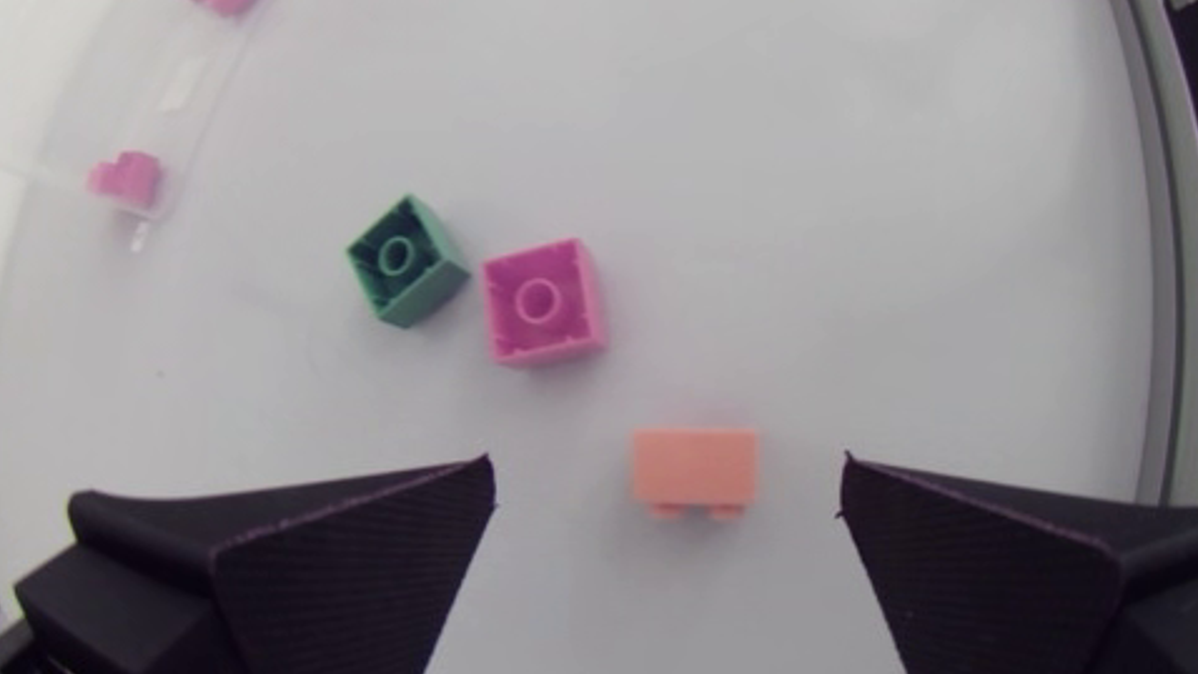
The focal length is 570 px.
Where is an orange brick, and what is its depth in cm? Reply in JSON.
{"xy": [697, 469], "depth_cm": 13.9}
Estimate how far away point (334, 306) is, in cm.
19.5
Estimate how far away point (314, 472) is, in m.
0.184
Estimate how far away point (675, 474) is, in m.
0.139
